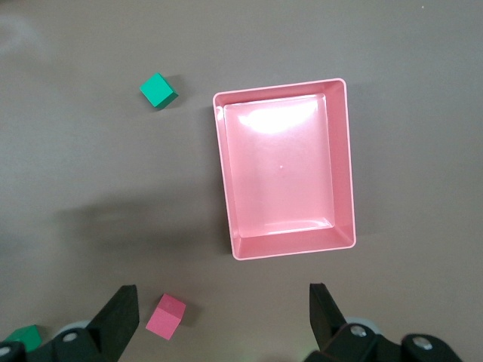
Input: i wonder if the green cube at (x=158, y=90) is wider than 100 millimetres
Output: No
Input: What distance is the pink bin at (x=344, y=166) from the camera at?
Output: About 56.6 centimetres
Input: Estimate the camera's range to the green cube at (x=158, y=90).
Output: About 56.9 centimetres
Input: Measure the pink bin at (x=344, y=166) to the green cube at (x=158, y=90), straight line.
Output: About 39.1 centimetres
